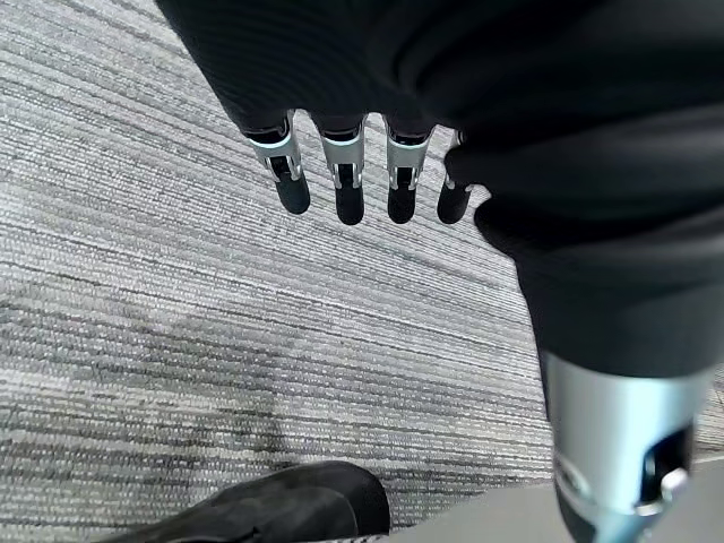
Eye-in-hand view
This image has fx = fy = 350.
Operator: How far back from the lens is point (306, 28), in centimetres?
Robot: 6.3 cm
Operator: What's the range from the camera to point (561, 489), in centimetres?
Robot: 8.0 cm
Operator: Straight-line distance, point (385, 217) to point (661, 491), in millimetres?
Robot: 345 mm
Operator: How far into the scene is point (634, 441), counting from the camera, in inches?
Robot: 2.5 in
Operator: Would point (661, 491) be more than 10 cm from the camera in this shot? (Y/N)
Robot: N
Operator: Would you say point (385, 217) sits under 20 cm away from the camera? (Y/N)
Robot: N
